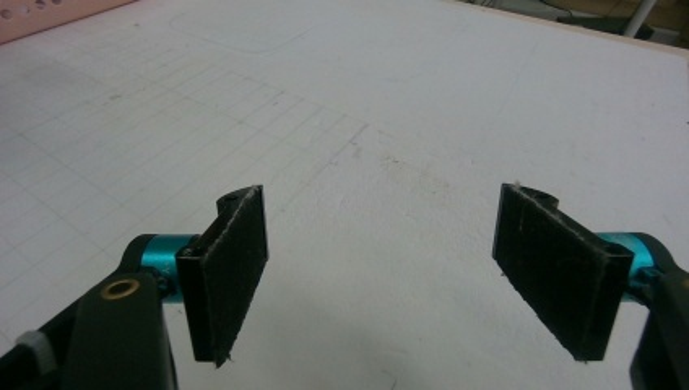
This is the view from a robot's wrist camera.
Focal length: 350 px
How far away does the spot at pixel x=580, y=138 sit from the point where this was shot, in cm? 24.4
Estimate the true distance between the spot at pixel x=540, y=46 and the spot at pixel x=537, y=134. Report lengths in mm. 148
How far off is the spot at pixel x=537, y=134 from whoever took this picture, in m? 0.247
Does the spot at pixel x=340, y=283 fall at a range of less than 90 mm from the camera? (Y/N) N
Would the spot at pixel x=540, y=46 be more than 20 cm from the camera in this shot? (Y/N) Y
